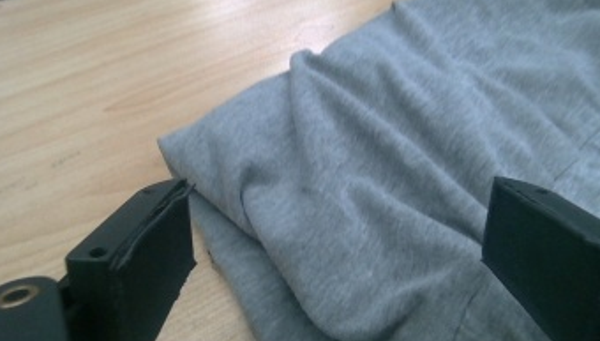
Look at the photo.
Input: Find the depth of the spot at pixel 277,158. Answer in m. A rough figure will do.
Output: approx. 0.15 m
Input: camera to the spot at pixel 592,37 distance pls
Answer in m. A rough figure will do.
Output: approx. 0.19 m
Input: For this image, determine the depth of the grey cloth @ 415,142. Answer in m. A rough figure will do.
Output: approx. 0.15 m
Input: Of the spot at pixel 97,301 and the spot at pixel 392,138, which one is farther from the camera?
Output: the spot at pixel 392,138
Input: Distance of the spot at pixel 186,198 from the lens, in m? A rough figure will do.
Output: approx. 0.09 m
